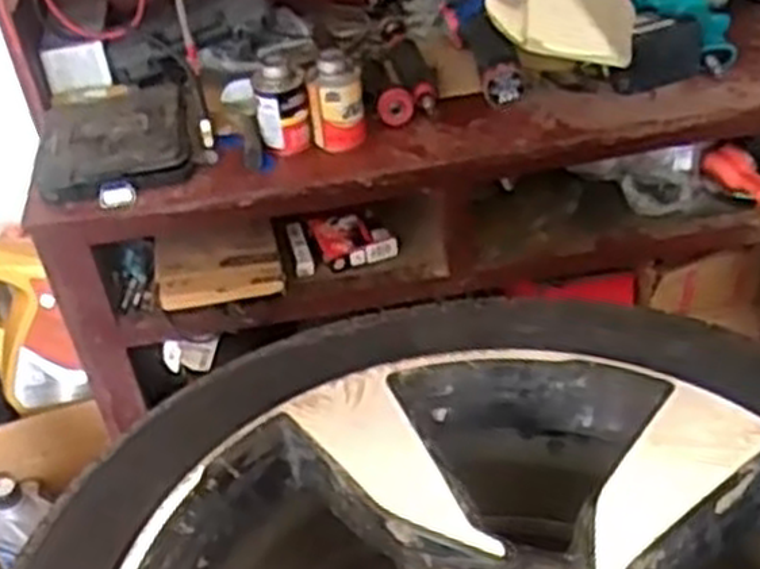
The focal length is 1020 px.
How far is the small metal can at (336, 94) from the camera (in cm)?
125.6
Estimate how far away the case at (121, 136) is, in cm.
130.9
